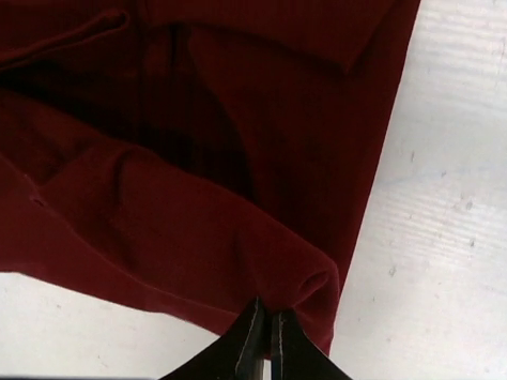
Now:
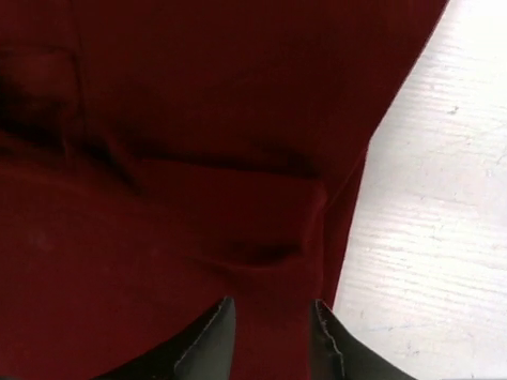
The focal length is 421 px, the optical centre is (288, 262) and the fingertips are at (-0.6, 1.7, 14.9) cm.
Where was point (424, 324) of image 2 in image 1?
[481, 168]
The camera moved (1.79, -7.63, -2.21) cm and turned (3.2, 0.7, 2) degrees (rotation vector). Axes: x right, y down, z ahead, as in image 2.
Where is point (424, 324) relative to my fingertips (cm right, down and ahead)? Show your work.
Same point in image 1: (481, 168)
Lens distortion: small
Corrected for the turn = (481, 168) rotated by (-3.2, -0.7, -2) degrees = (470, 186)
Shift in y = 186 - 324 = -138 px
Pixels from centre = 186 - 262 = -76 px
Depth = (focal length * move down - pixels from centre * move ahead) / shift = (421 * (-7.63) - (-76) * (-2.21)) / (-138) = (-3212.23 - 167.96) / (-138) = -3380.19 / (-138) = 24.5 cm
Right of the camera = (x - centre x) * depth / focal length = (424 - 288) * 24.5 / 421 = 7.9 cm
Down from the camera = (y - centre y) * depth / focal length = (324 - 262) * 24.5 / 421 = 3.6 cm
From the fingertips = (right, down, depth) - fingertips = (7.9, 3.6, 24.5) - (-0.6, 1.7, 14.9) = (8.5, 1.9, 9.6) cm
Is that point where the fingertips would close? no
